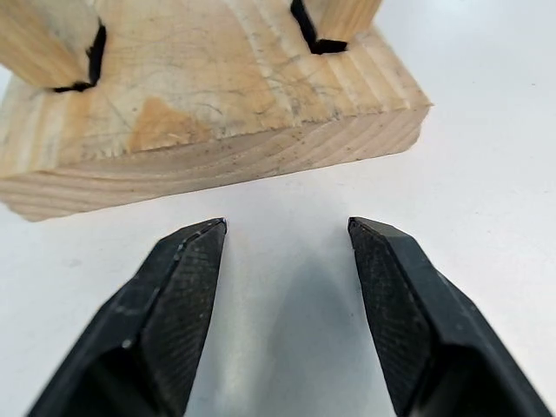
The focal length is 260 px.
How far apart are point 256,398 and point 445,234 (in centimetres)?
9.3

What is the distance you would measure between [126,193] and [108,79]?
48 millimetres

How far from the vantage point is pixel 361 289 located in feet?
0.29

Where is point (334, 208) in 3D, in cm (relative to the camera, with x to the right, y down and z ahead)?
(2.2, -0.4, 11.2)

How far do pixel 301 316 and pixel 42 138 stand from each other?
112 millimetres

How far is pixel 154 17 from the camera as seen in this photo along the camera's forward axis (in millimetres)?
129

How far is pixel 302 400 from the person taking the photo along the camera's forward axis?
3.15 inches

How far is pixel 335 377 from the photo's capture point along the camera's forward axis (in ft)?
0.27

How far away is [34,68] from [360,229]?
0.13m

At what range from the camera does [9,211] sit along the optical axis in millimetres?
108

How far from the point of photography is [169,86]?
0.11 meters

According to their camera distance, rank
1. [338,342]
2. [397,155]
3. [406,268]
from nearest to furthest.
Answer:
[406,268] < [338,342] < [397,155]

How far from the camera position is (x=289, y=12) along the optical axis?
13.5cm

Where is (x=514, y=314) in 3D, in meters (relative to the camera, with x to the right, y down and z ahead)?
(0.085, 0.035, 0.096)

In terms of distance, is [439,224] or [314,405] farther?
[439,224]

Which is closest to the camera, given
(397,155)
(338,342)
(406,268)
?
(406,268)

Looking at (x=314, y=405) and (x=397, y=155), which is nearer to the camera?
(x=314, y=405)

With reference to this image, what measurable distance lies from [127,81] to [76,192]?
0.05m

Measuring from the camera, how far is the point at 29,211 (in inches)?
3.99

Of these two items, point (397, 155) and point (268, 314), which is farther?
point (397, 155)

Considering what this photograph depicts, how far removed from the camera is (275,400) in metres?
0.08

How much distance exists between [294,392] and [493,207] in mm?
111

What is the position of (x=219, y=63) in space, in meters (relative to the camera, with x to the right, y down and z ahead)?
(-0.027, -0.067, 0.114)
